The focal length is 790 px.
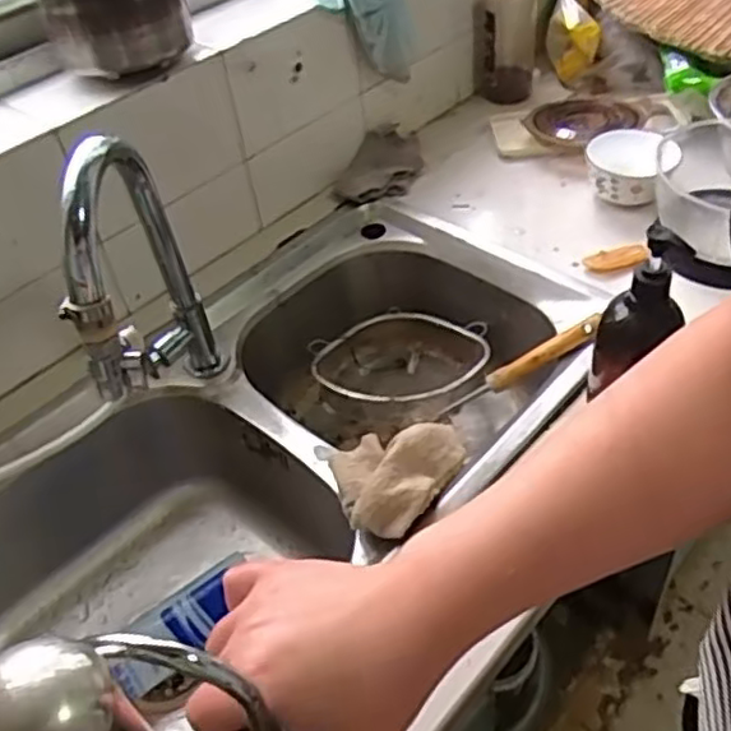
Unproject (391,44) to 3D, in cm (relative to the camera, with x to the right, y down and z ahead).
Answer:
(3.3, -41.8, 99.8)

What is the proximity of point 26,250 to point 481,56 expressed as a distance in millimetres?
718

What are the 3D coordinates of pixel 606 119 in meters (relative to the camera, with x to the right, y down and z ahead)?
(0.335, -0.342, 1.065)

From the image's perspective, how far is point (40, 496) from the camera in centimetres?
85.8

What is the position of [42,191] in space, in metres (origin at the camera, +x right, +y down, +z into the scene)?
(-0.311, -0.169, 0.762)

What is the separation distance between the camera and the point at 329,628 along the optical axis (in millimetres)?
353

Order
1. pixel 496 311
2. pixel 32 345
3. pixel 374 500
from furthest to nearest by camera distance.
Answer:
pixel 496 311, pixel 32 345, pixel 374 500

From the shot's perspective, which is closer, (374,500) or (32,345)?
(374,500)

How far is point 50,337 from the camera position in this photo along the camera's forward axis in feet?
2.68

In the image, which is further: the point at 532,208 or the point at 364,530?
the point at 532,208

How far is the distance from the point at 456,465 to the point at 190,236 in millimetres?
424

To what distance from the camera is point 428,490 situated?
0.65 meters

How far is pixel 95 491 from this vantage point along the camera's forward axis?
0.89 metres

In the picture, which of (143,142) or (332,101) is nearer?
(143,142)

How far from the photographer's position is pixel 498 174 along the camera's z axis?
1036 mm

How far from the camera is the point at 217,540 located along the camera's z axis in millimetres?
887

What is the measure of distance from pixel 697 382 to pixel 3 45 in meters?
0.78

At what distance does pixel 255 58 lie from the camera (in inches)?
33.87

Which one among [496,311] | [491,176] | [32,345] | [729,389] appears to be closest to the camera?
[729,389]

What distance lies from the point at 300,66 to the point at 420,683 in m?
0.77

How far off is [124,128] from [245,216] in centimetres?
20.1

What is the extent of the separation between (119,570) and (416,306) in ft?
1.48

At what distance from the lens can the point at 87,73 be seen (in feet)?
2.54
